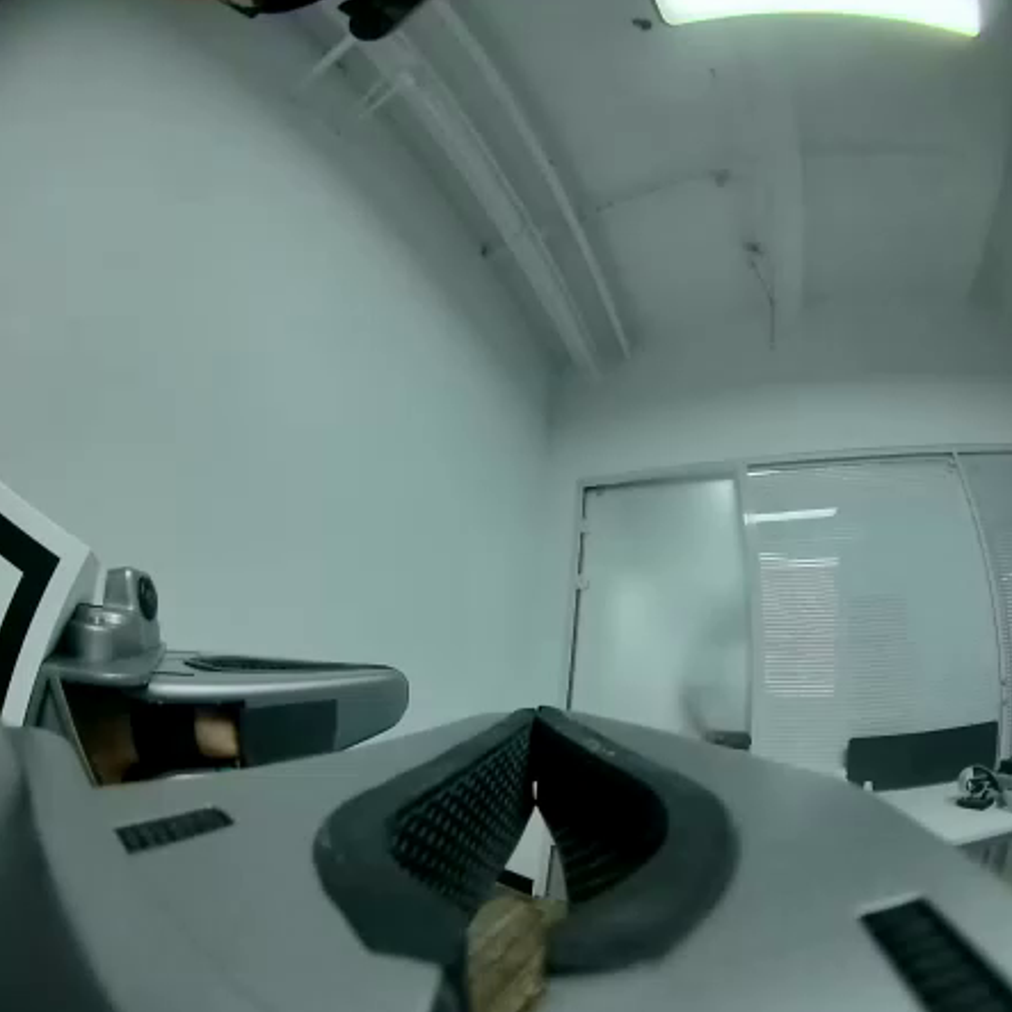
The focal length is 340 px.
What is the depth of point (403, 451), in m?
1.22
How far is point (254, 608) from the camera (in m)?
0.71
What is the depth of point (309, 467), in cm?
88.3
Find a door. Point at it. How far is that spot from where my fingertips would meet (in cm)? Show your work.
Where the fingertips would meet: at (518, 700), depth ≈ 10.7 cm
Door: at (661, 613), depth ≈ 170.2 cm
Ahead = object depth - fingertip depth = 170.2 - 10.7 = 159.5 cm
Right of the fingertips ≈ 63.2 cm
Down from the fingertips ≈ 33.5 cm
Distance = √(ahead² + right² + down²) = √(159.5² + 63.2² + 33.5²) = 174.8 cm
